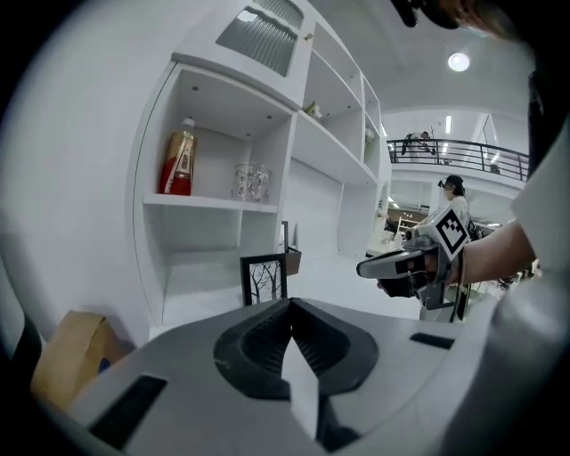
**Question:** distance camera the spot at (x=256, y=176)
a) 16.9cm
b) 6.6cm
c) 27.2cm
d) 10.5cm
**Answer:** c

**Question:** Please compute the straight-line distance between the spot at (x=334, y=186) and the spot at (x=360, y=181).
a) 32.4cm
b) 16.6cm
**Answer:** b

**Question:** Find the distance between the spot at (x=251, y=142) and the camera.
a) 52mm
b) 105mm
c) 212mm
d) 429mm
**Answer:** d

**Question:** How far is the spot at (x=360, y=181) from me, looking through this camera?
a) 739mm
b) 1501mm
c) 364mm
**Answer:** a

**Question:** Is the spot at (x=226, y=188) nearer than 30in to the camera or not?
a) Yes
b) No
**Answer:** a

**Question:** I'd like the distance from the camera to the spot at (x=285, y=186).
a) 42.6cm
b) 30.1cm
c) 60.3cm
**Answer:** b

